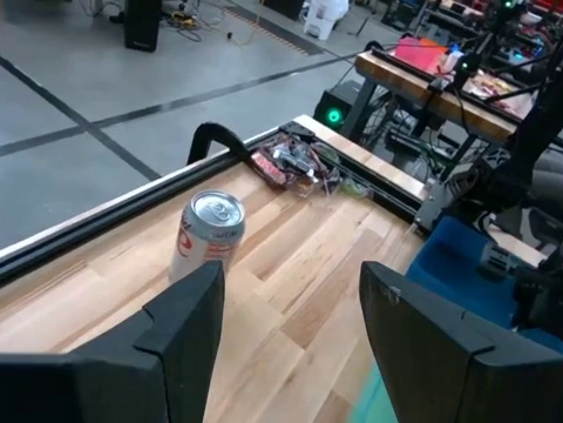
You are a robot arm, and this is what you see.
Depth check: which is nearer the camera, the spot at pixel <428, 153> or the spot at pixel <160, 34>?
the spot at pixel <428, 153>
Estimate, in the real 3D scene, the distance from the spot at pixel <382, 29> to the spot at pixel <160, 34>. (in m) No need to be exact.
4.0m
Which is further into the scene, the spot at pixel <382, 29> or the spot at pixel <540, 294>?
the spot at pixel <382, 29>
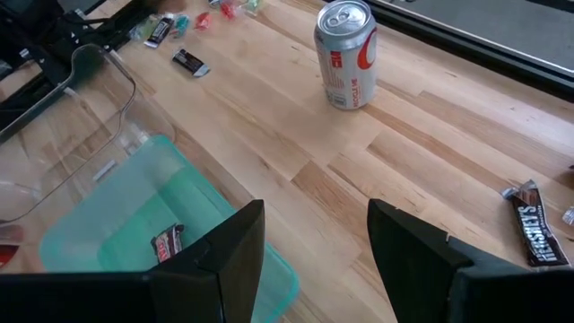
Depth check: which is nearer the camera, the spot at pixel <103, 126> or the spot at pixel <506, 28>?
the spot at pixel <103, 126>
Estimate, in the real 3D scene, the distance from the spot at pixel <378, 44> to the spot at pixel <103, 126>. (in m) No need to be exact.
0.5m
Which is further into the scene, the spot at pixel <443, 249> or the spot at pixel <440, 84>?
the spot at pixel <440, 84>
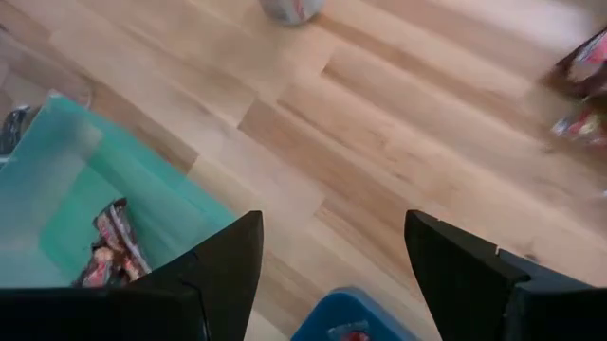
Depth check: which is nearer the camera, the spot at pixel <386, 308> or the spot at pixel <98, 27>?
the spot at pixel <386, 308>
Estimate, in the real 3D scene, the distance from the spot at pixel <416, 162> to the spot at pixel <20, 28>. (in m) No need to be exact.
0.5m
Which is further into the scene, the spot at pixel <20, 28> or the spot at pixel <467, 58>?
the spot at pixel <20, 28>
